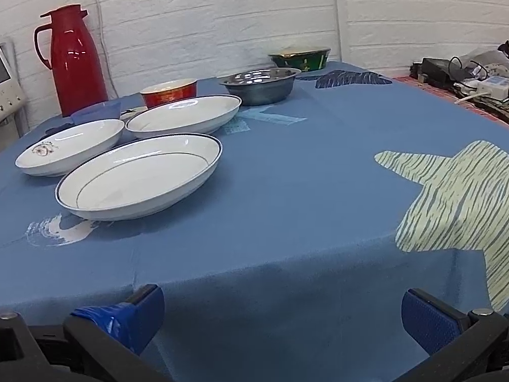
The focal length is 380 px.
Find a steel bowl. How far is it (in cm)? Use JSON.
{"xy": [268, 85], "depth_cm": 59.9}
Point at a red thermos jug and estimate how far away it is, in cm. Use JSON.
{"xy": [75, 69], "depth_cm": 82.3}
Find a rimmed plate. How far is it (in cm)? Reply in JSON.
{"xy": [199, 110], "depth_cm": 59.5}
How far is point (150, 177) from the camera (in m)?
0.387
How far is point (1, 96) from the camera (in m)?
0.756
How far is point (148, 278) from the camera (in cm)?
24.5
